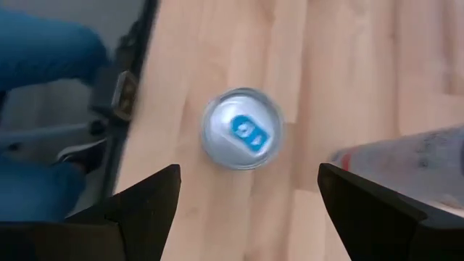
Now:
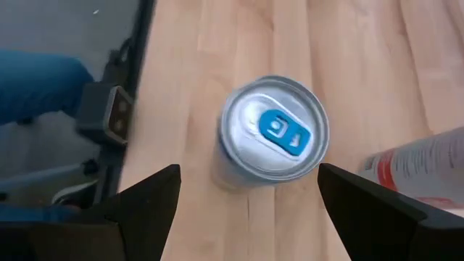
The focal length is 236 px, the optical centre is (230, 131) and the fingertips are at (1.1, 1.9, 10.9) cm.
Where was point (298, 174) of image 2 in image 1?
[256, 165]
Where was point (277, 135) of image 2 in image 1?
[244, 135]
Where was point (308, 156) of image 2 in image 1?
[264, 152]
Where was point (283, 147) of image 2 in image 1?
[247, 145]
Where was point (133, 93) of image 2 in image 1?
[138, 75]
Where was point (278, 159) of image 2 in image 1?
[242, 154]
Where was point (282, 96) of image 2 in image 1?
[253, 104]
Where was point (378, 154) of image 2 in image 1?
[345, 149]
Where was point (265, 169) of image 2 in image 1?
[231, 160]
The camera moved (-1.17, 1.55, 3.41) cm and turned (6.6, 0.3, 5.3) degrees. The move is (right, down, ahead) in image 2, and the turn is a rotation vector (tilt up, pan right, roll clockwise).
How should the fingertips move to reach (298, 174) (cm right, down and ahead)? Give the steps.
Match in image 1: (256, 165)
Lens distortion: small
Without the rotation = (256, 165) rotated by (-6.6, -0.3, -5.3) degrees = (260, 191)
Shift in x = 260 - 298 = -38 px
Pixels from centre = 260 - 230 = 30 px
Depth = (focal length · move right - pixels from centre · move ahead) / shift = (236 · (-1.17) - 30 · 3.41) / (-38) = (-276.12 - 102.3) / (-38) = -378.42 / (-38) = 10.0 cm
Right of the camera = (x - centre x) · depth / focal length = (298 - 230) · 10.0 / 236 = 2.9 cm
Down from the camera = (y - centre y) · depth / focal length = (174 - 131) · 10.0 / 236 = 1.8 cm
From the fingertips = (right, down, depth) - fingertips = (2.9, 1.8, 10.0) - (1.1, 1.9, 10.9) = (1.8, -0.1, -0.9) cm
Is that point where the fingertips would close? yes
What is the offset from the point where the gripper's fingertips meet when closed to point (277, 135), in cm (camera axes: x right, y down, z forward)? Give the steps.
Match in image 1: (244, 135)
Lens distortion: small
Without the rotation = (244, 135) rotated by (-6.6, -0.3, -5.3) degrees = (244, 161)
Shift in x = 244 - 277 = -33 px
Pixels from centre = 244 - 230 = 14 px
Depth = (focal length · move right - pixels from centre · move ahead) / shift = (236 · (-1.17) - 14 · 3.41) / (-33) = (-276.12 - 47.74) / (-33) = -323.86 / (-33) = 9.8 cm
Right of the camera = (x - centre x) · depth / focal length = (277 - 230) · 9.8 / 236 = 2.0 cm
Down from the camera = (y - centre y) · depth / focal length = (135 - 131) · 9.8 / 236 = 0.2 cm
From the fingertips = (right, down, depth) - fingertips = (2.0, 0.2, 9.8) - (1.1, 1.9, 10.9) = (0.9, -1.7, -1.1) cm
Is that point where the fingertips would close? no
